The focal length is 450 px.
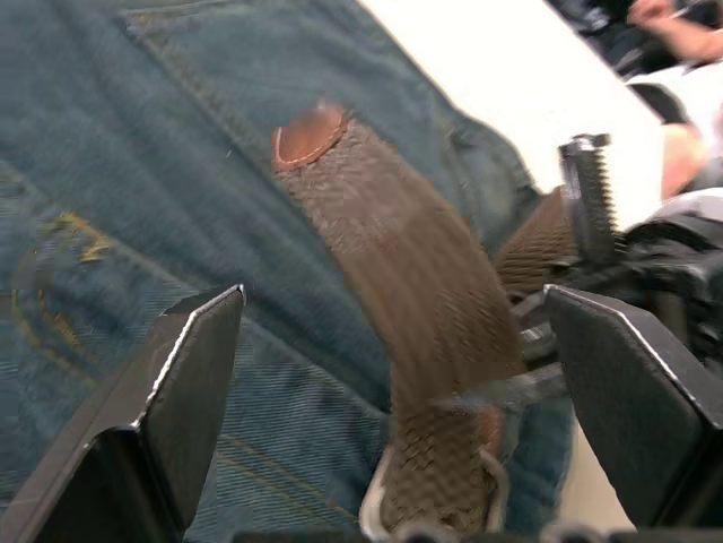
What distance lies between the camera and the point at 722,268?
0.410 ft

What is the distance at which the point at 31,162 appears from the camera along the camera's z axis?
143mm

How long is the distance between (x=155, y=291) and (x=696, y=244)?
0.582ft

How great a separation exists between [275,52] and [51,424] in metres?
0.19

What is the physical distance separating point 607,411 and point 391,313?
70 mm

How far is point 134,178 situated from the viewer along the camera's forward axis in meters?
0.16

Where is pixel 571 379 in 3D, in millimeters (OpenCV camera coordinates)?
(45, 23, 95)

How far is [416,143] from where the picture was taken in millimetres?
258

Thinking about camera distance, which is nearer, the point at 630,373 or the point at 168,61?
the point at 630,373

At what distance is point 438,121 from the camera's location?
28.1 cm

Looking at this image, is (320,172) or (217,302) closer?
(217,302)

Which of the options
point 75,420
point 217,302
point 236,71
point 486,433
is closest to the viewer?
point 75,420

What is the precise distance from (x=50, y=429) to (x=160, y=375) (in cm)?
7.8

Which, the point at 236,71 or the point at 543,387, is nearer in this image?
the point at 543,387

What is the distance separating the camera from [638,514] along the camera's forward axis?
2.81 inches

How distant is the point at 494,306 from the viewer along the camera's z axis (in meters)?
0.14

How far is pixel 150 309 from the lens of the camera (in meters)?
0.14

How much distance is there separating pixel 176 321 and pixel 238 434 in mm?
75

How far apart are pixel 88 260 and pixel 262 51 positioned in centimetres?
14.1

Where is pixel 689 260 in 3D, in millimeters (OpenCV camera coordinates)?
(99, -3, 132)

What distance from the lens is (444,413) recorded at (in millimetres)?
147

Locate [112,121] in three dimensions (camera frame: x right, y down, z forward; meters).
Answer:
(-0.090, -0.054, 0.162)

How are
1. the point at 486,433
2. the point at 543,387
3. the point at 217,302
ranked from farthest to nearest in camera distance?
the point at 486,433
the point at 543,387
the point at 217,302
